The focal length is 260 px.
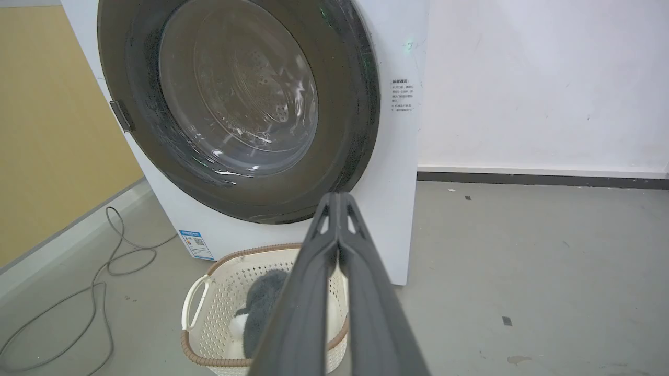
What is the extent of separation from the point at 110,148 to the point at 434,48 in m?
1.245

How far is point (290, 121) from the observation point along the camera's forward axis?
480mm

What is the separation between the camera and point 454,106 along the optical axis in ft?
2.721

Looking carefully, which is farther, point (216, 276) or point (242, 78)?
point (216, 276)

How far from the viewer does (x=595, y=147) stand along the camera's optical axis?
80.8 cm

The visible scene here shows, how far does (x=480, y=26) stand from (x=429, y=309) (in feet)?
2.524

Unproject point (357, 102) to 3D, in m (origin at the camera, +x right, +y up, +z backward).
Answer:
(0.033, 0.116, -0.351)

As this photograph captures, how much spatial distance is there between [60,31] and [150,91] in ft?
2.478

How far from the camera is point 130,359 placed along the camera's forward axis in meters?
0.552

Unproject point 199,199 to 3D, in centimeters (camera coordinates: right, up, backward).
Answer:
(-28.6, -2.7, -54.6)

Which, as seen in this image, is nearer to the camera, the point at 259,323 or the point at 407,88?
the point at 407,88

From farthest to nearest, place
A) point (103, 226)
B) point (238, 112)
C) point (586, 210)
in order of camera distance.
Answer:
1. point (103, 226)
2. point (586, 210)
3. point (238, 112)

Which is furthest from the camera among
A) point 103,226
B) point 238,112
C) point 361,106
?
point 103,226

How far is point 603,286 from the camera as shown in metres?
0.571

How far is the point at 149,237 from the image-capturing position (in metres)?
0.908

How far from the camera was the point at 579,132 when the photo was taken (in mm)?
796

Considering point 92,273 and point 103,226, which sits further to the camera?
point 103,226

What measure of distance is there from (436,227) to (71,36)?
4.538 ft

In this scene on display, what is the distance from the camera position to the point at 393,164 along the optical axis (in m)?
0.436

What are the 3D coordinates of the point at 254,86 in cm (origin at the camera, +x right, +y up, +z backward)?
(-14.3, 18.3, -46.3)

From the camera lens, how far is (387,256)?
0.562 m

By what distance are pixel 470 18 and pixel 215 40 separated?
68.1 centimetres

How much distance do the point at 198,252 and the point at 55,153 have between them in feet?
2.121
